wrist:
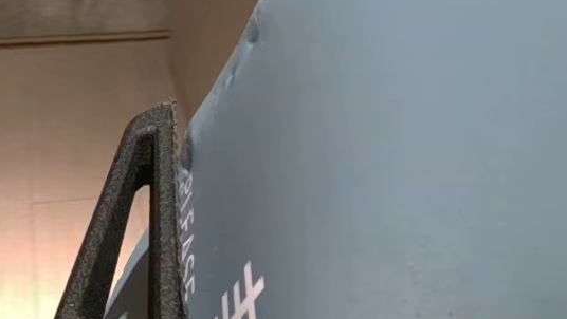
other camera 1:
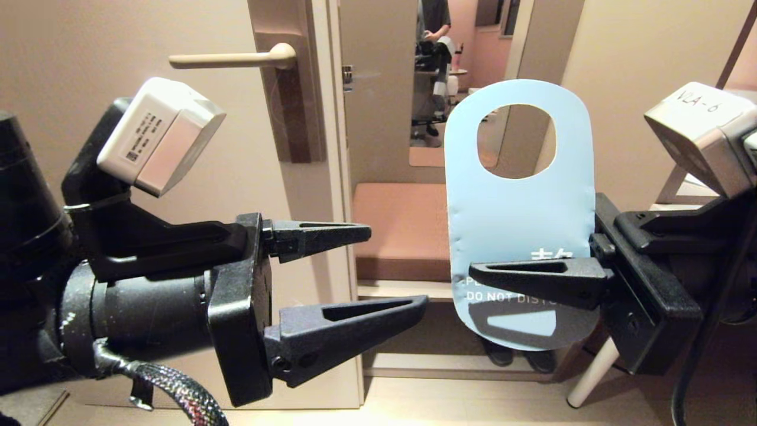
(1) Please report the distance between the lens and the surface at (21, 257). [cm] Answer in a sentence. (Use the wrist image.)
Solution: I'd say 107.2 cm.
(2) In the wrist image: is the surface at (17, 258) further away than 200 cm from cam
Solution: no
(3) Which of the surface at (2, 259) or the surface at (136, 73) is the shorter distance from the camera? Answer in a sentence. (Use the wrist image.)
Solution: The surface at (2, 259) is in front.
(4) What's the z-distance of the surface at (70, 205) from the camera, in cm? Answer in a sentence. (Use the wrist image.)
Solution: It's roughly 115.4 cm from the lens.
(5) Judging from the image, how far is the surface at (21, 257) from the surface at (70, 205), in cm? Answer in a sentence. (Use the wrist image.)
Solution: That's roughly 13.0 cm.
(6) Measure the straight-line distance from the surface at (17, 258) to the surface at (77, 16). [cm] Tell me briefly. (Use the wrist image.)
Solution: ~63.9 cm
